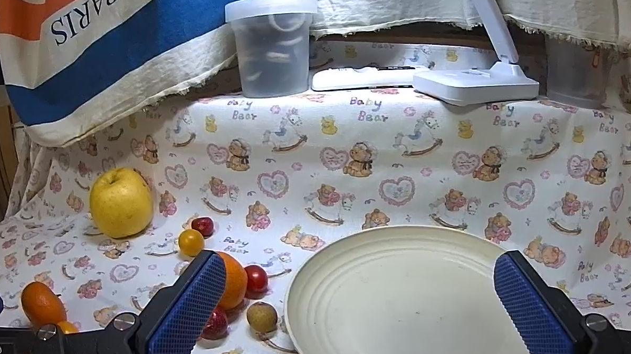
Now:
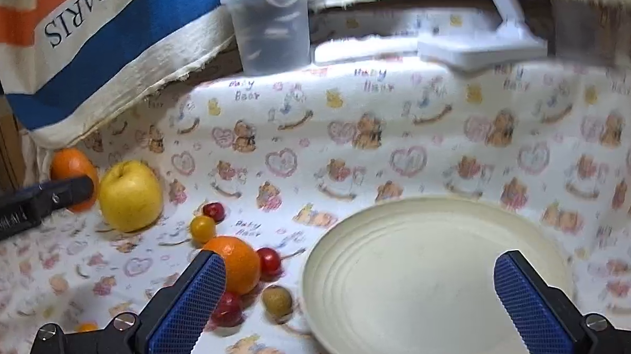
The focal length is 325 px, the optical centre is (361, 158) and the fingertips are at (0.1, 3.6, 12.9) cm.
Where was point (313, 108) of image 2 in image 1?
[307, 133]
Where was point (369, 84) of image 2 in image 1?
[363, 113]
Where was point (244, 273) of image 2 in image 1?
[232, 287]
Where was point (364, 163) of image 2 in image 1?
[354, 190]
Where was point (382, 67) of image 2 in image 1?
[378, 97]
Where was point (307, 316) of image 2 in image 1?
[291, 333]
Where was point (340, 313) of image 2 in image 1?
[323, 332]
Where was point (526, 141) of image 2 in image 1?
[513, 177]
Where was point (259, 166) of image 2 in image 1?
[251, 186]
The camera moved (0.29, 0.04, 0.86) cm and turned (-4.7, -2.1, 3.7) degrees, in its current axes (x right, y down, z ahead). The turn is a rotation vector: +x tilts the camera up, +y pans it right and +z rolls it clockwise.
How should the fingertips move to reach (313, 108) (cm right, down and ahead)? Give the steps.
Match in image 1: (307, 133)
Lens distortion: small
Corrected for the turn = (307, 133) rotated by (4.7, 2.1, -3.7) degrees = (316, 109)
Disparity in x = 316 - 313 = 3 px, too small to triangulate
Depth ~ 30.6 cm
Right of the camera ~ -4.6 cm
Down from the camera ~ -4.9 cm
From the fingertips = (right, down, depth) - fingertips = (-4.6, -4.9, 30.6) - (0.1, 3.6, 12.9) = (-4.7, -8.5, 17.7) cm
Would the fingertips close on that exact spot? no
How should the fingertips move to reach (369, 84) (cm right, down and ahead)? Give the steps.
Match in image 1: (363, 113)
Lens distortion: small
Corrected for the turn = (363, 113) rotated by (4.7, 2.1, -3.7) degrees = (371, 85)
Disparity in x = 371 - 369 = 2 px, too small to triangulate
Depth ~ 29.4 cm
Right of the camera ~ 0.7 cm
Down from the camera ~ -6.9 cm
From the fingertips = (right, down, depth) - fingertips = (0.7, -6.9, 29.4) - (0.1, 3.6, 12.9) = (0.6, -10.5, 16.5) cm
Would the fingertips close on that exact spot? no
